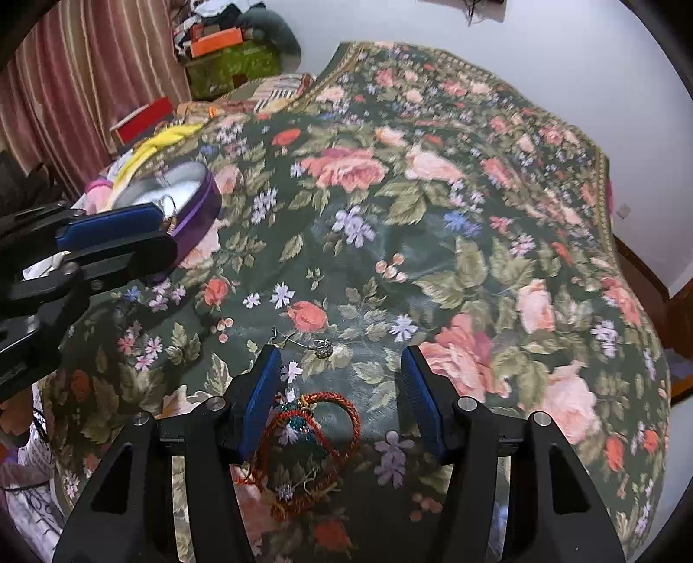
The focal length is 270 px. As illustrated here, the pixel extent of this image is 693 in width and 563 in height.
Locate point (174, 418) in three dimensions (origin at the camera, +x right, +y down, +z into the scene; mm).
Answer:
(-53, 43, 68)

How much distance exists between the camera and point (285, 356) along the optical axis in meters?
0.14

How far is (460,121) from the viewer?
1.232ft

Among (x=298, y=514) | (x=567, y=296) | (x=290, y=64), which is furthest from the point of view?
(x=290, y=64)

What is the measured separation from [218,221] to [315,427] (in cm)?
16.2

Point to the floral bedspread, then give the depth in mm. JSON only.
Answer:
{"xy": [563, 269], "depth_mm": 141}

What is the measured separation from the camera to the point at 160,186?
7.38 inches

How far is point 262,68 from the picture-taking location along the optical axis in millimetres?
1140

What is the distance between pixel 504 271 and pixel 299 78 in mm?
1028

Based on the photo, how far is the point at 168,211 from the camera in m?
0.16

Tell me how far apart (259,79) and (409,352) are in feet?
3.93

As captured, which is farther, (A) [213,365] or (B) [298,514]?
(A) [213,365]

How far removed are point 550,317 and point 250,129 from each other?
325 mm

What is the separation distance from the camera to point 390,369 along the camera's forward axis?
137 millimetres

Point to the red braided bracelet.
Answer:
(320, 451)

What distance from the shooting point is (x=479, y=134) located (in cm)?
31.4

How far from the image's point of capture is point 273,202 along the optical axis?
0.601 ft

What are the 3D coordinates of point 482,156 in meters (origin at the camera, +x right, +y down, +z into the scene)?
(0.179, -0.160, 0.267)

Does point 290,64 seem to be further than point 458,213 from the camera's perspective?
Yes
